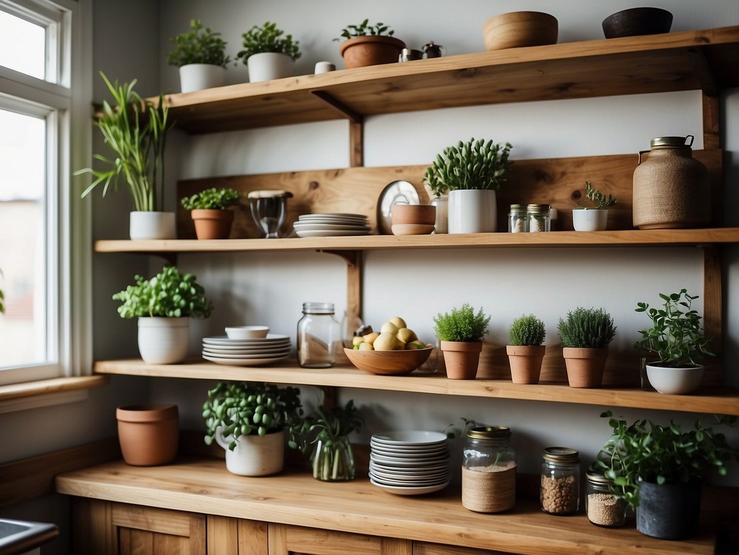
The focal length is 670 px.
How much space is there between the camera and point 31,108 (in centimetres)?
226

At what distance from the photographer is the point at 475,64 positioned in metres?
1.86

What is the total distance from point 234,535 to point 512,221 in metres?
1.26

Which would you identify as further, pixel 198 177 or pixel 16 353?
pixel 198 177

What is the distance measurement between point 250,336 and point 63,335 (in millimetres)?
656

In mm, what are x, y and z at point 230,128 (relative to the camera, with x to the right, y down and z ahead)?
(-539, -576, 2600)

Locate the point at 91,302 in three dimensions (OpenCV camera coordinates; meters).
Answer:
(-1.00, 0.09, 2.42)

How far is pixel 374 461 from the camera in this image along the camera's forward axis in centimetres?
208

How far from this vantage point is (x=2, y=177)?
7.13ft

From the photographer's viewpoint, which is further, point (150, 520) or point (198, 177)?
point (198, 177)

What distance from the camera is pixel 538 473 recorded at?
6.96 ft

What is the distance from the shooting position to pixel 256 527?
201cm

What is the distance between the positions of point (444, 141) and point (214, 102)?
0.79 metres

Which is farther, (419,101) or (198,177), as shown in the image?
(198,177)

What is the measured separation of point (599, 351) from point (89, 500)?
1713 millimetres

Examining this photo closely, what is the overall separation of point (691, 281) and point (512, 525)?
87 cm

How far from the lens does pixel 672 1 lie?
1992 millimetres

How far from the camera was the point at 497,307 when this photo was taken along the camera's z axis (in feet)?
7.16

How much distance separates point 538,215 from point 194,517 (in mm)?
1394

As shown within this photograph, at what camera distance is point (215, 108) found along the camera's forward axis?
7.73 feet

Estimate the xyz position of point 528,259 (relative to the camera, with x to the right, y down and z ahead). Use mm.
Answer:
(510, -59, 2148)
